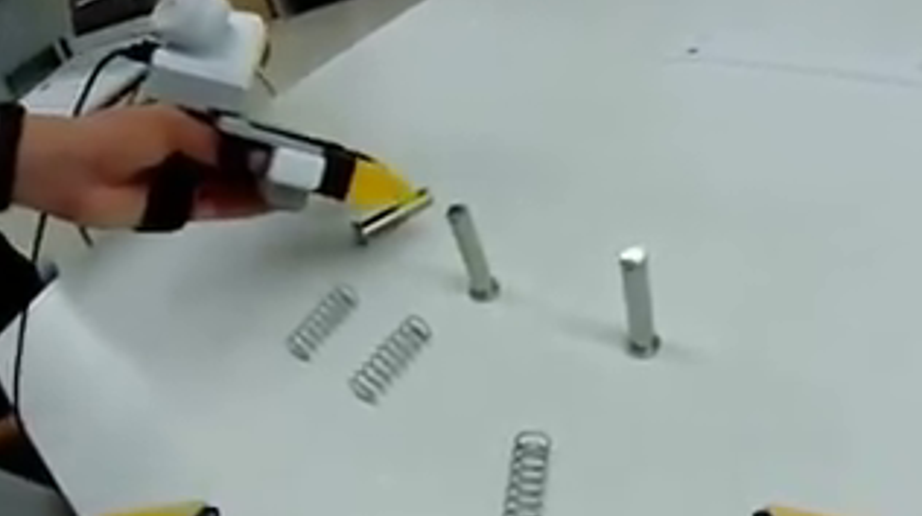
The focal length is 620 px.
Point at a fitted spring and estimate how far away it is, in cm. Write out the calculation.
Location: (386, 362)
Edge pixels: (358, 396), (424, 322)
Size in the image = sqrt((424 - 358)**2 + (396 - 322)**2) = 99 px
True size ~ 5.6 cm
Distance = focal length * true size / size in the image = 620 * 5.6 / 99 = 35.1 cm
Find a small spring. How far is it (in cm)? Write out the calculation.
Location: (328, 313)
Edge pixels: (292, 353), (352, 289)
Size in the image = sqrt((352 - 292)**2 + (353 - 289)**2) = 88 px
True size ~ 5.6 cm
Distance = focal length * true size / size in the image = 620 * 5.6 / 88 = 39.5 cm
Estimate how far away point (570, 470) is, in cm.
24.9
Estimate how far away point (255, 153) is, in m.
0.345
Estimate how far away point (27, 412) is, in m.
0.381
